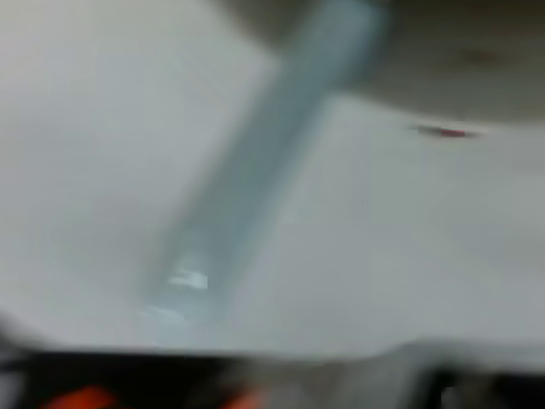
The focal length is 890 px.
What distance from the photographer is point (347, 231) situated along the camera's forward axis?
0.386 metres

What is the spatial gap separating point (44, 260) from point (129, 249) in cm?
9.7

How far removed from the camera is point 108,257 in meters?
0.519

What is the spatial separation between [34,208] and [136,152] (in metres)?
0.128

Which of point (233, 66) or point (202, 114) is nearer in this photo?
point (233, 66)

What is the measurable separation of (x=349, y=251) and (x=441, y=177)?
0.085m

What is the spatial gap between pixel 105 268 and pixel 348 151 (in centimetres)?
24.4

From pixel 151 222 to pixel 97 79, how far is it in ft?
0.367

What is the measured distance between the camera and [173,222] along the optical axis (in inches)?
17.51

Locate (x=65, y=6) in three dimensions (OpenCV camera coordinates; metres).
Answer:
(-0.076, -0.073, 0.328)

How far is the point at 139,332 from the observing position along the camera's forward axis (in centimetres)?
61.3

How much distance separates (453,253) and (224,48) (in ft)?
0.426

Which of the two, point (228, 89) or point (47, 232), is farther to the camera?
point (47, 232)

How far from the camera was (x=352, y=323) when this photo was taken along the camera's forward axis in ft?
1.506

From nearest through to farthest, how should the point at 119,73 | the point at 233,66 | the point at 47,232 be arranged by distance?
the point at 233,66, the point at 119,73, the point at 47,232

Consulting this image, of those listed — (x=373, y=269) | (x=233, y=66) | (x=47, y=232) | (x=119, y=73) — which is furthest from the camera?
(x=47, y=232)

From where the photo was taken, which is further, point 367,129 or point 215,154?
point 215,154

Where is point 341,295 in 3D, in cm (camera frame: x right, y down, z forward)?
(3.4, 4.5, 43.8)

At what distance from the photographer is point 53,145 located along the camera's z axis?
1.395 ft

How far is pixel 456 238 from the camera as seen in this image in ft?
1.166

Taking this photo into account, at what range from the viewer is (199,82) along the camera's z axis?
335 millimetres

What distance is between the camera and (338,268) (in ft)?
1.364

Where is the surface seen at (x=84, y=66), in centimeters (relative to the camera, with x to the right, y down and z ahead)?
(-7.5, -5.5, 35.7)
